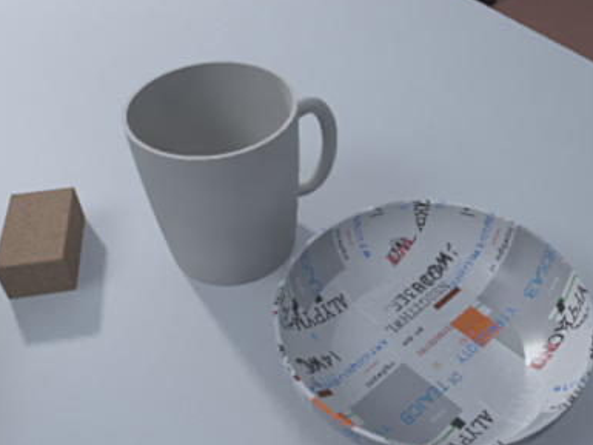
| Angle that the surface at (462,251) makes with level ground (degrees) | 46 deg |
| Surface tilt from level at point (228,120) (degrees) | 87 deg |
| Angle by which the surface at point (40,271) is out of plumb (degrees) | 0 deg |
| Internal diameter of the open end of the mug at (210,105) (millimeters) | 89 mm |
